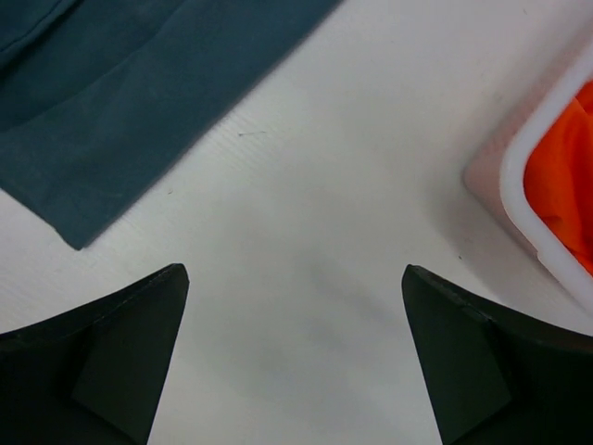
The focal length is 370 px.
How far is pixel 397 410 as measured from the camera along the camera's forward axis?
328 mm

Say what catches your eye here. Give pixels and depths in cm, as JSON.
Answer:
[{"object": "orange cloth", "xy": [567, 176], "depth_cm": 21.3}, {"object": "slate shirt", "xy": [111, 102], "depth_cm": 25.2}]

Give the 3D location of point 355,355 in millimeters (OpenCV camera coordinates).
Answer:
(54, 116, 315)

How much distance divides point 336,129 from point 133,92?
0.498 ft

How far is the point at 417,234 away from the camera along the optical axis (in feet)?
1.025

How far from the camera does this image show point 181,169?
27.3 centimetres

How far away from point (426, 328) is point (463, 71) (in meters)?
0.264

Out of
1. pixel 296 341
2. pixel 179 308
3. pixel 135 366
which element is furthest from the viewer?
pixel 296 341

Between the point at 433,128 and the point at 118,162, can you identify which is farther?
the point at 433,128

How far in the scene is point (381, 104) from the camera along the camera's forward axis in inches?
11.60

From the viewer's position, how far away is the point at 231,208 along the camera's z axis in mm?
283

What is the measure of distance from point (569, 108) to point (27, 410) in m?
0.276

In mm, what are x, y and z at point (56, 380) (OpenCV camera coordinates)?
(-46, 31, 70)

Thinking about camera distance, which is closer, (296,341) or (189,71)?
(189,71)

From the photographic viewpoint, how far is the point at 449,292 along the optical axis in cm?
10.6

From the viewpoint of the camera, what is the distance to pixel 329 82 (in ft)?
0.937

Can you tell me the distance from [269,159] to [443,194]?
0.152 meters

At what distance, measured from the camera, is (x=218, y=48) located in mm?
261
